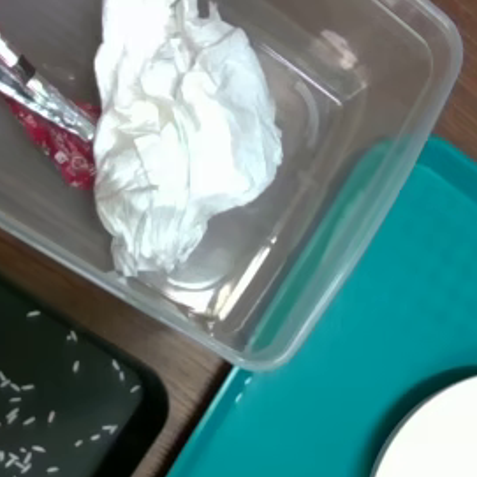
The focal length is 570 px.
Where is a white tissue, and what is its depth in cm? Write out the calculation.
Position in the image: (189, 134)
Edges: (97, 134), (278, 134)
Size in pixels = 278 - 97 = 181 px
Physical size: about 9.8 cm
Depth = focal length * physical size / size in pixels = 570 * 9.8 / 181 = 30.9 cm
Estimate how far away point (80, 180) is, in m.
0.317
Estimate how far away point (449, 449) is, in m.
0.381
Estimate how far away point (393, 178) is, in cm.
25.9
